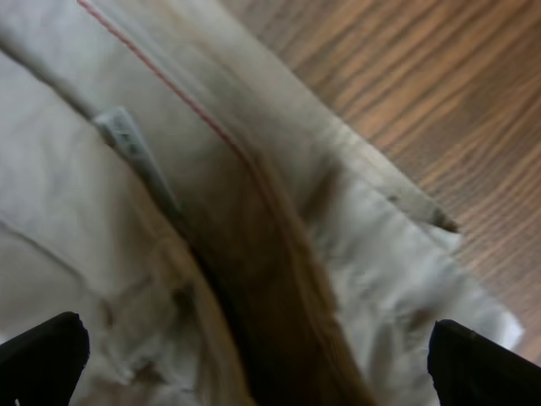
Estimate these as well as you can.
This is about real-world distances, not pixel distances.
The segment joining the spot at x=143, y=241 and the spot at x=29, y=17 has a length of 79 millimeters.
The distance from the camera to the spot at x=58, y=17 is 114 millimeters.
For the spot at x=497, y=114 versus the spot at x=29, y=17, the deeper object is the spot at x=497, y=114.
